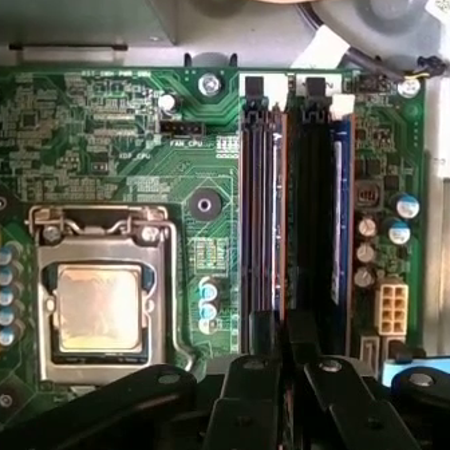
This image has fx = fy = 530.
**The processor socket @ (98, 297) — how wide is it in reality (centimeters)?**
3.0cm

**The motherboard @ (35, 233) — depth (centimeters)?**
19.0cm

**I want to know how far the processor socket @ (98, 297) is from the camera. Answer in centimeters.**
19.1cm

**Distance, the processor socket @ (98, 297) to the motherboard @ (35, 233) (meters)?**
0.032m

